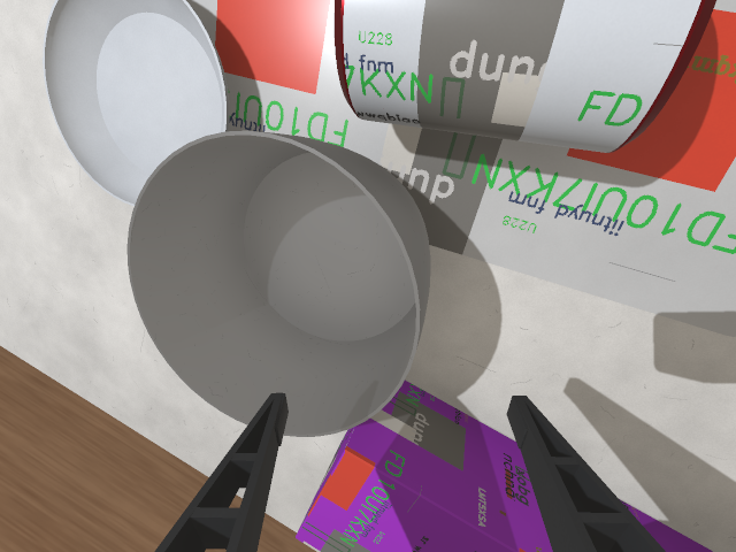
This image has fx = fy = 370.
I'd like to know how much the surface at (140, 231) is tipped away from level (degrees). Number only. 90
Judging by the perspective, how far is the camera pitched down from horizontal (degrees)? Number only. 65
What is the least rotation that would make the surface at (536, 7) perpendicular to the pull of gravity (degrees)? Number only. 4
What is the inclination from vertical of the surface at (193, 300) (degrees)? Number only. 4
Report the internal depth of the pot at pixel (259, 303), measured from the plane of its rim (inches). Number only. 3.1
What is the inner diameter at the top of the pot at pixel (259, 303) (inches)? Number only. 5.3
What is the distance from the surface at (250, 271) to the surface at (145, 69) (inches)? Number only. 5.4
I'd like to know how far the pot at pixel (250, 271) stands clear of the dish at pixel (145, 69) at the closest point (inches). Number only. 0.6
